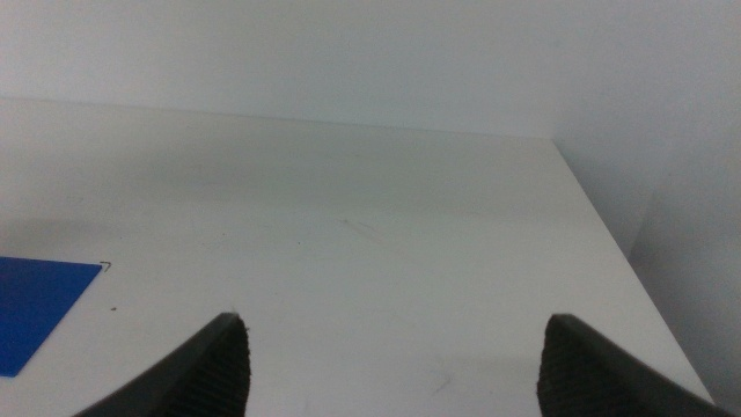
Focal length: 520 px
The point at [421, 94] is 1.8 inches above the table.
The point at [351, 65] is 3.0 inches above the table.
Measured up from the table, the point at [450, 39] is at 4.5 inches.
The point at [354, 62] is 3.1 inches above the table.
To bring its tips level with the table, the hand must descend 6.1 inches.
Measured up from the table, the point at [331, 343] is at 0.0 inches.
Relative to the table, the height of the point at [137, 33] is 3.7 inches.
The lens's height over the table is 9.5 inches.
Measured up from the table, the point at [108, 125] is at 0.0 inches.
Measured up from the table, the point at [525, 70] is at 3.3 inches.
